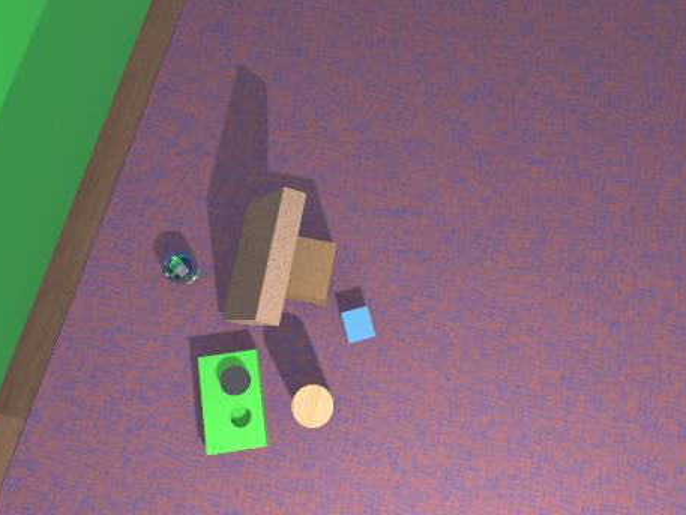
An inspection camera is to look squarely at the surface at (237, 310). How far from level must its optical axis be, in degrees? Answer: 25
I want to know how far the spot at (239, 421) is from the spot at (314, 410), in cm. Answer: 9.7
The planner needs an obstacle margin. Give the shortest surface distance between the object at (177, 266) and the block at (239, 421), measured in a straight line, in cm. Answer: 7.8
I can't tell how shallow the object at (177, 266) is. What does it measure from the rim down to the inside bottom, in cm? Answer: 1.6
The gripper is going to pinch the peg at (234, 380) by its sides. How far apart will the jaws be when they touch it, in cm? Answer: 2.9
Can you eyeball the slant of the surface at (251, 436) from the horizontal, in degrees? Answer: 1
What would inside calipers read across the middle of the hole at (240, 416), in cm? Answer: 2.1
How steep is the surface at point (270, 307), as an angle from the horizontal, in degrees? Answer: 25
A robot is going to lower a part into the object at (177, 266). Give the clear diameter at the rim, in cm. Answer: 2.7
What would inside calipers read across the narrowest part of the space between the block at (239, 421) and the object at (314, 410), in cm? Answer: 3.2
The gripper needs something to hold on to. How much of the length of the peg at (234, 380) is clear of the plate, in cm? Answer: 1.0
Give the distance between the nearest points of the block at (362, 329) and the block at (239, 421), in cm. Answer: 9.2
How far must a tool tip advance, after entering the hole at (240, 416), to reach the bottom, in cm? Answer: 1.1
